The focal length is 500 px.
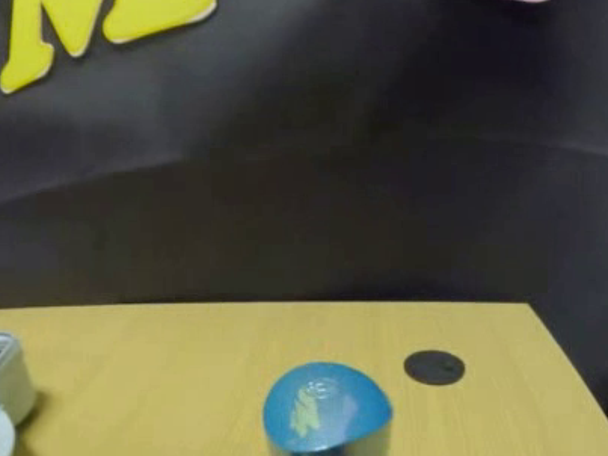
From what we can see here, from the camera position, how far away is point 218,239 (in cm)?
65.4

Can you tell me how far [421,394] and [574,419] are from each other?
0.449ft

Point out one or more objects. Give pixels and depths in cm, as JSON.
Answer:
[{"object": "suitcase", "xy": [12, 388], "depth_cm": 36.2}]

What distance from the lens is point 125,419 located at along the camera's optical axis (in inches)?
15.01

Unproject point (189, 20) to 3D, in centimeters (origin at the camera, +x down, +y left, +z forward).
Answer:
(-30.6, 13.4, 56.1)

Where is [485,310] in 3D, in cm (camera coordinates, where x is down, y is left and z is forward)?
(10.3, -22.3, 57.5)

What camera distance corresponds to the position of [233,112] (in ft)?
1.959

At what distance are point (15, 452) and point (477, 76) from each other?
665mm

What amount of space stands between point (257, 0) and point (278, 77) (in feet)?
0.400

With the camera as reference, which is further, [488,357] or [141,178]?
[141,178]

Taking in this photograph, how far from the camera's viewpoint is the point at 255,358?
47.8cm

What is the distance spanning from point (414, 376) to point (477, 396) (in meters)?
0.064

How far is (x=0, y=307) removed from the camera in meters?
0.743

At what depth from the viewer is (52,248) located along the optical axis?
2.267 feet

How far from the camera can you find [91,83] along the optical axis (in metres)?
0.605

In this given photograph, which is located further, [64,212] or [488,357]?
[64,212]

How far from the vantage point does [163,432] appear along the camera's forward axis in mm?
359
